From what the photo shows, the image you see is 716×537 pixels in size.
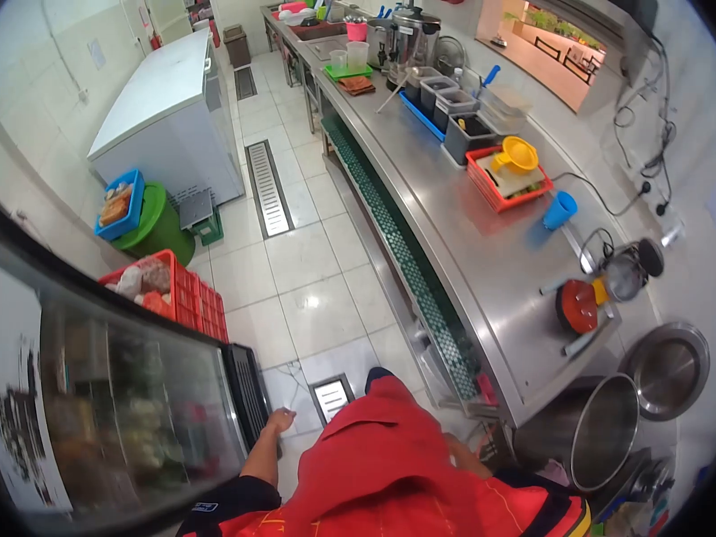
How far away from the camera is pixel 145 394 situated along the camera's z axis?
0.596 metres

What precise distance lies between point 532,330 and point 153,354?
1.152 metres

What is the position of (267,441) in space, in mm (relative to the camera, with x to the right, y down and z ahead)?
(-197, 393, 505)

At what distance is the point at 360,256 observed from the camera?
5.353ft

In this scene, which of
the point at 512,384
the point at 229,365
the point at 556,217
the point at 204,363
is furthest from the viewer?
the point at 229,365

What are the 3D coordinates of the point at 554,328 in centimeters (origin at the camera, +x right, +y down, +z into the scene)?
(58.0, 18.6, 64.7)

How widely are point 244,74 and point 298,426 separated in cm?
357.1

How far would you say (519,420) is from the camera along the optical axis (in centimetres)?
54.1

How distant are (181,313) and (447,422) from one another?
1.359 metres

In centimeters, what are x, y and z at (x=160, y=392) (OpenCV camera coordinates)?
(-63.3, 42.1, 65.7)

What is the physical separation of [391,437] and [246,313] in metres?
1.309

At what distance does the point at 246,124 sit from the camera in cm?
211.6

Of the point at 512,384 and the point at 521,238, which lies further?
the point at 521,238

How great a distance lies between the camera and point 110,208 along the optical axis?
99.9 cm

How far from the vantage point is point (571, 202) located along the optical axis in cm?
71.3

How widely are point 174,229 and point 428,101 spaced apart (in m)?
1.490

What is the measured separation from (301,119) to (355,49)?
1.281 meters

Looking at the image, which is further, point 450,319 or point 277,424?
point 450,319

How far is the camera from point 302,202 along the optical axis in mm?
1820

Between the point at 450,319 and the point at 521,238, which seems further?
the point at 450,319

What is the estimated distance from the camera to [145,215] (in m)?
1.179

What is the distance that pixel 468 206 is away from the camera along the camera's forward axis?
0.870m

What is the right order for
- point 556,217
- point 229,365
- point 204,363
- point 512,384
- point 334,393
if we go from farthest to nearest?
point 334,393
point 229,365
point 204,363
point 556,217
point 512,384
